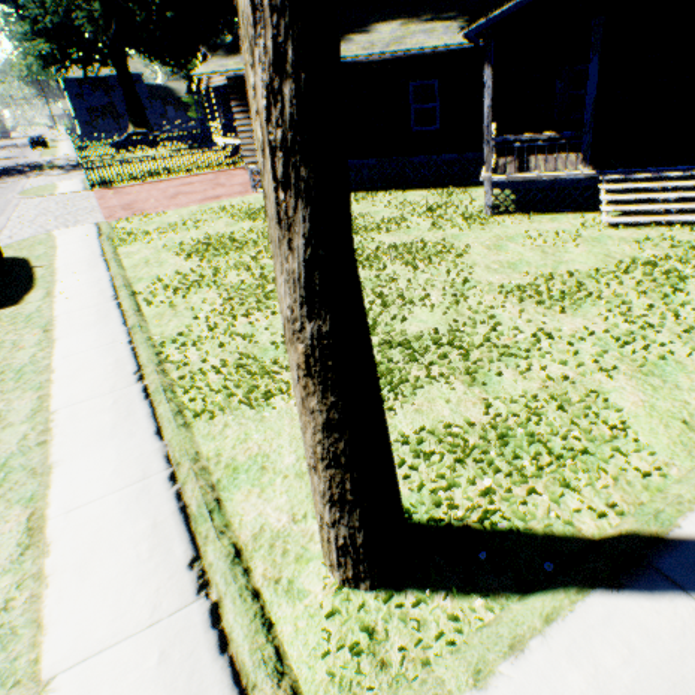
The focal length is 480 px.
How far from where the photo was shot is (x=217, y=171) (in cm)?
2849

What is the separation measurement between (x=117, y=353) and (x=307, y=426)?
5991 mm

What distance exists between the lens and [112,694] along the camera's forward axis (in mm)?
3444

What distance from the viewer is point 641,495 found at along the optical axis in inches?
166

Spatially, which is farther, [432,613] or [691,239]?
[691,239]

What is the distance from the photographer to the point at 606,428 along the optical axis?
5.06 meters

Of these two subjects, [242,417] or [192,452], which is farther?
[242,417]

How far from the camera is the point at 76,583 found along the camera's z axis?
4303 millimetres

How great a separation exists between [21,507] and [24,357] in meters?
4.10

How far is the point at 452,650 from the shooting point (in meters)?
3.30

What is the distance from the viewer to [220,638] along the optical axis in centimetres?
365

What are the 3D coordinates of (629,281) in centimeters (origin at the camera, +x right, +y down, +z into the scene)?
(516, -120, 824)

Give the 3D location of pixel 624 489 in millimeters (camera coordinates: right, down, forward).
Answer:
(2626, 1342, 4309)

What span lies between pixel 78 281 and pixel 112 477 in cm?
813

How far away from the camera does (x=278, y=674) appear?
11.1 ft

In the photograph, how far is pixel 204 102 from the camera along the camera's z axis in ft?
231

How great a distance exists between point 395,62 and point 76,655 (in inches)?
713

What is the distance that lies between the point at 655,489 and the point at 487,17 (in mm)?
10941

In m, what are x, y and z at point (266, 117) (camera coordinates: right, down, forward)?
(-0.38, -1.12, 2.35)

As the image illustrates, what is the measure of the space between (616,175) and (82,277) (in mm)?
13590

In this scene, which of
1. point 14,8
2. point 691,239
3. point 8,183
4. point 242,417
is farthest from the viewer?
point 14,8

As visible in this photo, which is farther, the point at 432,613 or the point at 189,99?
the point at 189,99

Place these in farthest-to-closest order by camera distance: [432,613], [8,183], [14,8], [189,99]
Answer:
[189,99] → [14,8] → [8,183] → [432,613]
